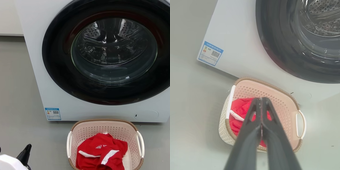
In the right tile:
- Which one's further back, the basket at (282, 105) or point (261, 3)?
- The basket at (282, 105) lies farther out.
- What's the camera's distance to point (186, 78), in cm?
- It's 58.6 cm away.
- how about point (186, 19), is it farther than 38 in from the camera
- no
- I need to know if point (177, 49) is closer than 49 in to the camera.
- yes
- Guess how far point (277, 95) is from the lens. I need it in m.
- The depth is 0.612 m.
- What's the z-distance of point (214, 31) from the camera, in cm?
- The depth is 48.0 cm.
